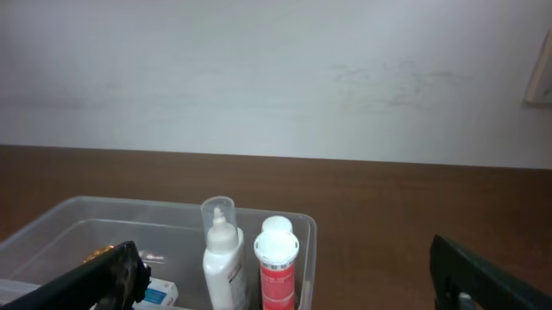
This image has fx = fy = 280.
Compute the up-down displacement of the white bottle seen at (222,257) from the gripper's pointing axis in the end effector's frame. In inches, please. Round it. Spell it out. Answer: five inches down
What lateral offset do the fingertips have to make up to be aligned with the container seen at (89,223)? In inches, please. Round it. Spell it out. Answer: ten inches left
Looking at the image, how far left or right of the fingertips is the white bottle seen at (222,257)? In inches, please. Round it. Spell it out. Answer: two inches left
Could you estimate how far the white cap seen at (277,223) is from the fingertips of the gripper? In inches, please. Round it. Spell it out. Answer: seven inches
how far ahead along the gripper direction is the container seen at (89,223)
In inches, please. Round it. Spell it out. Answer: nine inches
